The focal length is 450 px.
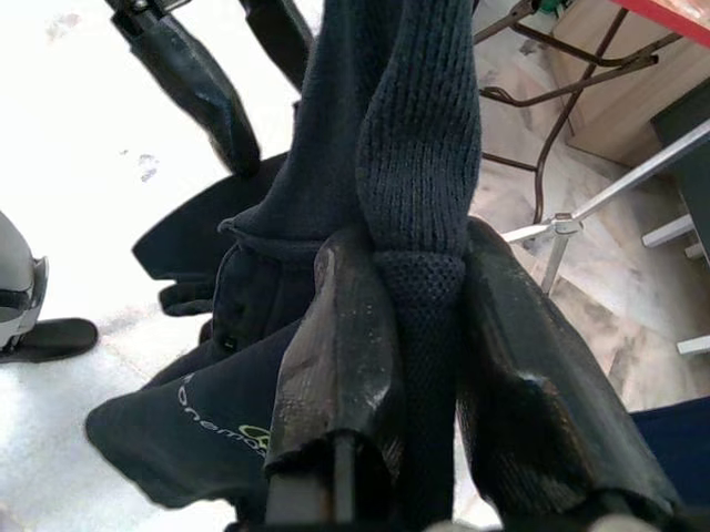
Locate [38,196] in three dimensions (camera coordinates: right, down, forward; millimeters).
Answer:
(-599, -121, 845)

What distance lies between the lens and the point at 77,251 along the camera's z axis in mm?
831

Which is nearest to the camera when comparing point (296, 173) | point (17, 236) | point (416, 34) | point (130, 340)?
point (416, 34)

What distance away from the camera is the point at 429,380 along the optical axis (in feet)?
0.223

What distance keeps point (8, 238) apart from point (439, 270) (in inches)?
18.84

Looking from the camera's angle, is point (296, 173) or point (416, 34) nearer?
point (416, 34)

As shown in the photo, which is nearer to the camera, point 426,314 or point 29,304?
point 426,314

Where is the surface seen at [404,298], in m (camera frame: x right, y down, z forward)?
(0.007, 0.006, 0.069)

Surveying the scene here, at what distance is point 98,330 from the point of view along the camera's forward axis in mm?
778

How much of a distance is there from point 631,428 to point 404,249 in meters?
0.041

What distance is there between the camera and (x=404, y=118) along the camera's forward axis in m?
0.068

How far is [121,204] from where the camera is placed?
89.3 centimetres

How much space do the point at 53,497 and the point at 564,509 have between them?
0.840 meters

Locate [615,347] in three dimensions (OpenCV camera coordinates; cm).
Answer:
(72.3, 24.2, 125.5)

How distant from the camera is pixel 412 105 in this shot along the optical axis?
2.66 inches

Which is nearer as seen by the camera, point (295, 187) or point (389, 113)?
point (389, 113)

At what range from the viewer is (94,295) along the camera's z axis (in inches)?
31.80

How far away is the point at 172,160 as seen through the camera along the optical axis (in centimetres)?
97.0

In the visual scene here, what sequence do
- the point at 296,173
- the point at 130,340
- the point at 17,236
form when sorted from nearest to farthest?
the point at 296,173, the point at 17,236, the point at 130,340

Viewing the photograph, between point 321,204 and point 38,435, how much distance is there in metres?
0.805

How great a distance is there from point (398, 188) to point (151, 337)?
0.845 meters

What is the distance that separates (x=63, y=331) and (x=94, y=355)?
7.0cm

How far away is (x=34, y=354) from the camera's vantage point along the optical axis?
696 mm
